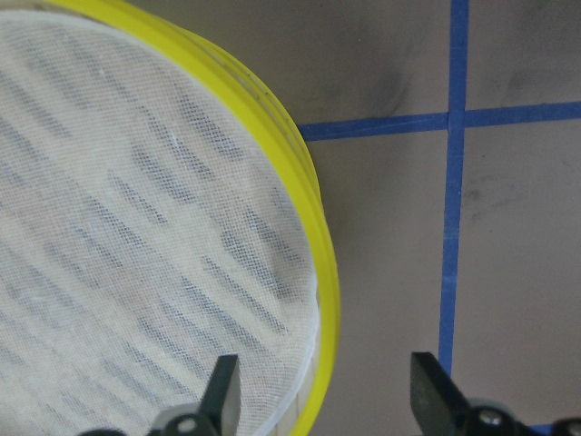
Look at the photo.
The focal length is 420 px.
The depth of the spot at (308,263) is 0.165 m.
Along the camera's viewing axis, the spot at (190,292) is 0.179 m out.
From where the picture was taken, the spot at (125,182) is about 0.163 m away.
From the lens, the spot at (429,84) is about 0.237 m away.
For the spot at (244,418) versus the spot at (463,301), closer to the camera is the spot at (244,418).
